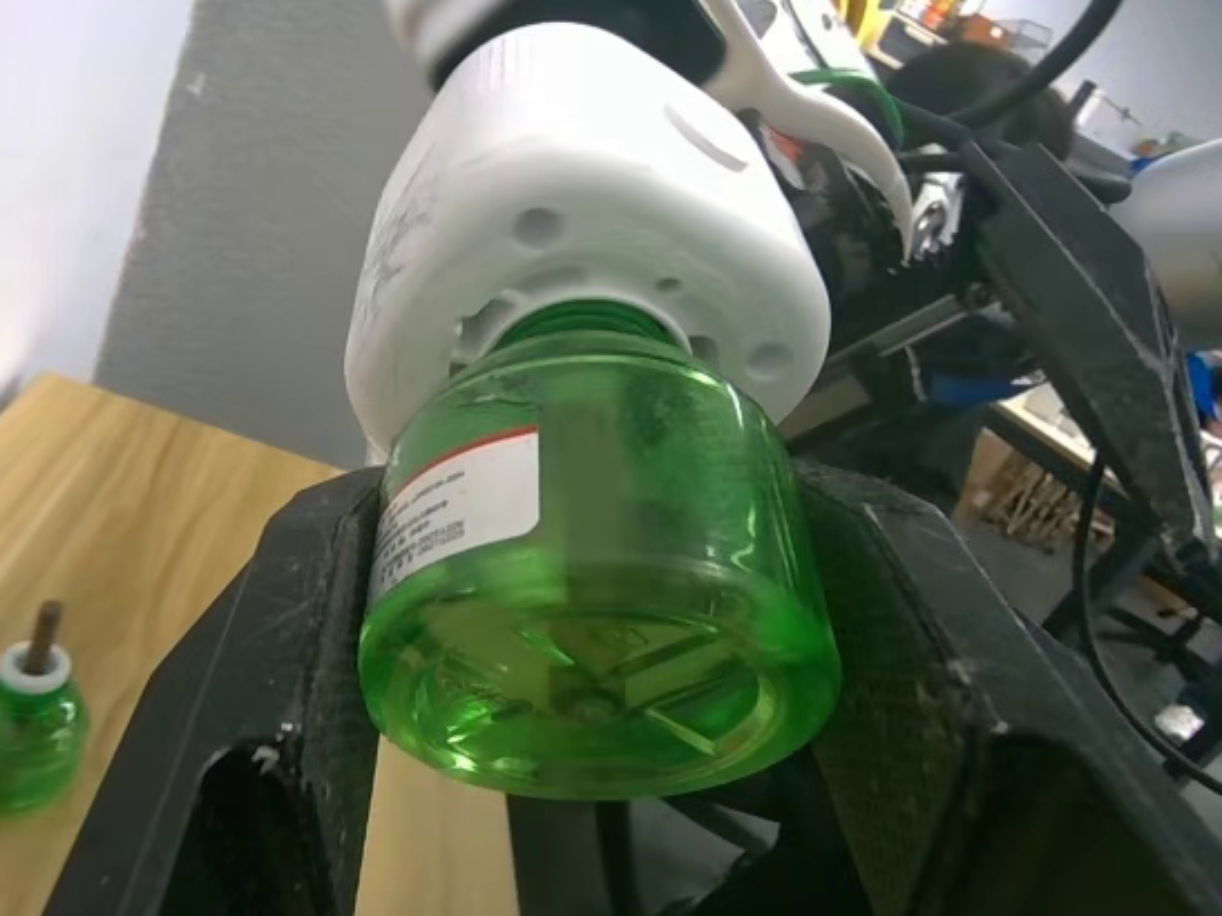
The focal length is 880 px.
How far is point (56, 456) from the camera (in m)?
0.446
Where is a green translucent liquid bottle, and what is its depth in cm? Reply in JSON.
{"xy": [599, 624], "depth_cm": 6.7}
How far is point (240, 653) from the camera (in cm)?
6.4
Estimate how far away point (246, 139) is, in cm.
59.8
